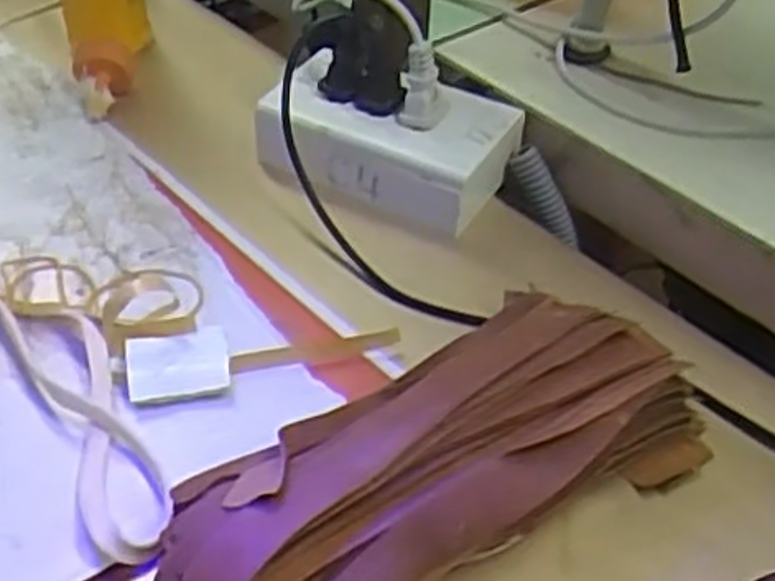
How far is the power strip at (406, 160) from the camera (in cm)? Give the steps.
Opposite edges: (258, 100), (502, 182)
Actual size ≈ 13.3 cm
Size in pixels = √((502 − 258)² + (182 − 100)²) = 257 px
Focal length ≈ 990 px
Distance from the camera = focal length × actual size / size in pixels = 990 × 13.3 / 257 = 51.2 cm
